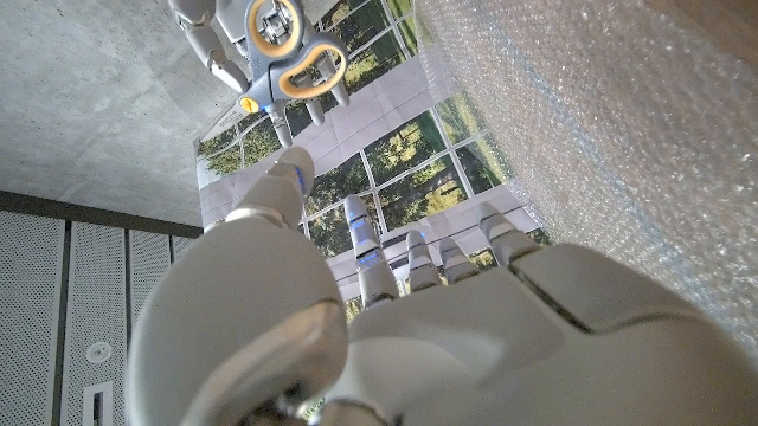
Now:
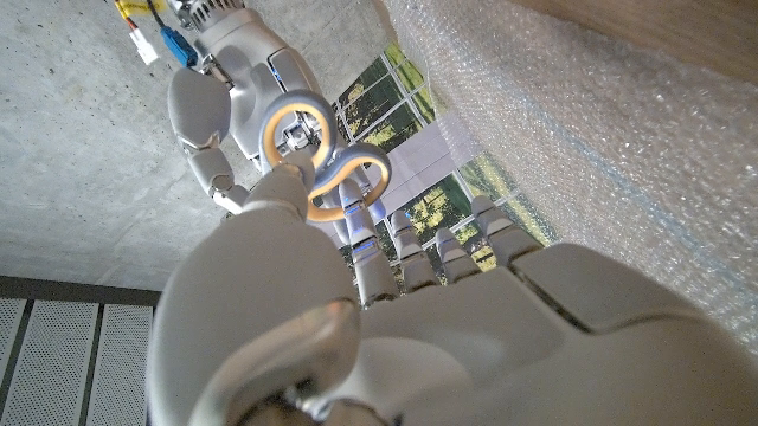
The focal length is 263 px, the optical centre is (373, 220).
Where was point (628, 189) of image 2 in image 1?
[562, 115]
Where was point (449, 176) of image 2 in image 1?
[426, 112]
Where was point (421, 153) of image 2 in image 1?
[401, 86]
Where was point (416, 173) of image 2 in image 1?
[395, 106]
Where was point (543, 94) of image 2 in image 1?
[508, 18]
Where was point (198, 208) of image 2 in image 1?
[168, 128]
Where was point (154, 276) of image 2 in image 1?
[124, 197]
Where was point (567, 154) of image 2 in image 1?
[523, 83]
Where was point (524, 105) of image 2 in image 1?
[493, 32]
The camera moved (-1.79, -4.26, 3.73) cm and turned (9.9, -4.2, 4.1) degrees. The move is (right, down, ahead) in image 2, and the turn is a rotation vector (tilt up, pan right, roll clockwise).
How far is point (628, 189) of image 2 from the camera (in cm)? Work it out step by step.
In image 1: (562, 115)
Lens distortion: small, but non-square pixels can throw off triangulation
Depth ≈ 23.6 cm
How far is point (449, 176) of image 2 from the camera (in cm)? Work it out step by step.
In image 1: (426, 112)
Lens distortion: small, but non-square pixels can throw off triangulation
Depth ≈ 62.0 cm
